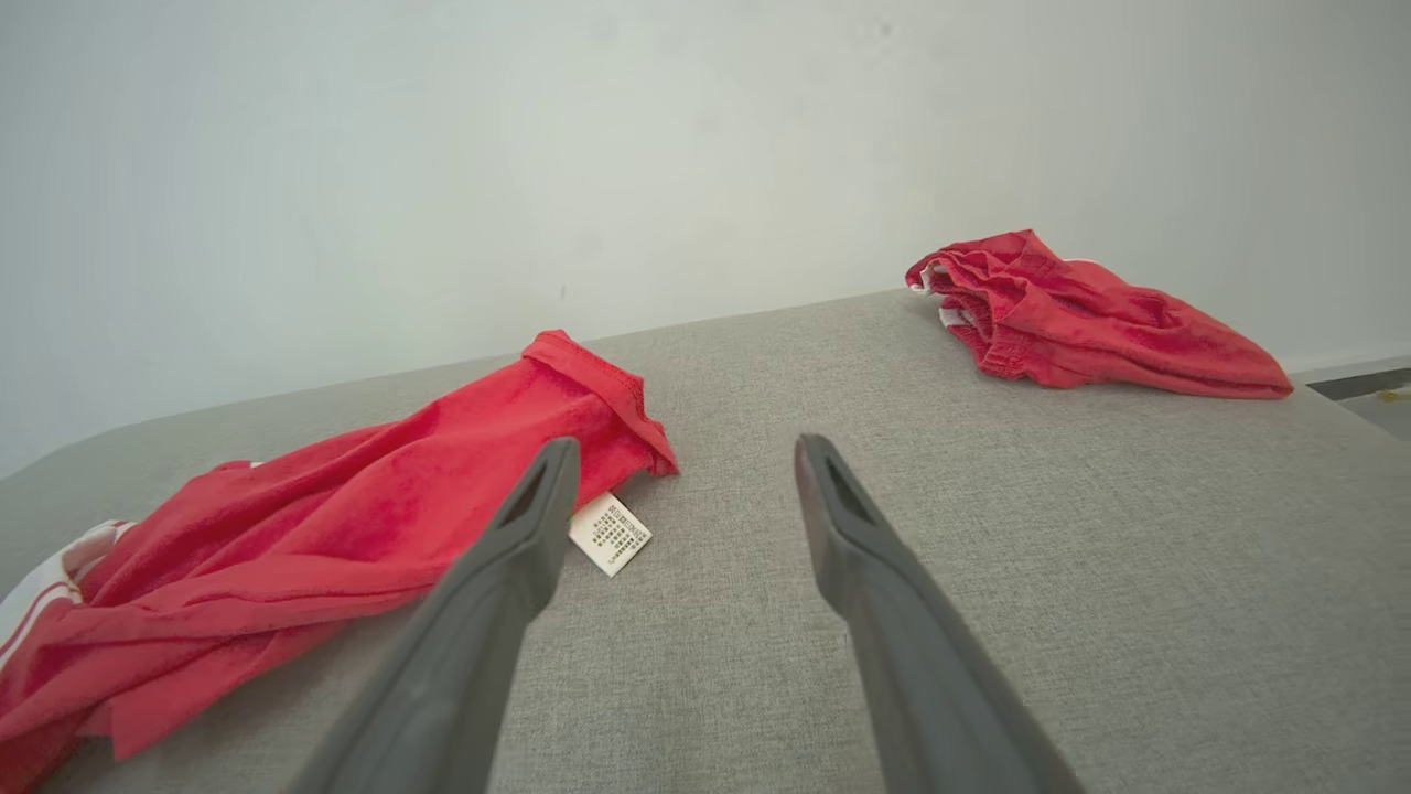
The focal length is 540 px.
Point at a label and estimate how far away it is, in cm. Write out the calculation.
Position in the image: (609, 534)
Edges: (585, 554), (629, 511)
Size in pixels = √((629 - 585)² + (554 - 511)²) = 62 px
True size ≈ 2.7 cm
Distance = focal length · true size / size in pixels = 540 · 2.7 / 62 = 23.5 cm
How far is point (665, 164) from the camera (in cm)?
56.4
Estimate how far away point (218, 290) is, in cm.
62.2
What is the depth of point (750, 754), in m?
0.169
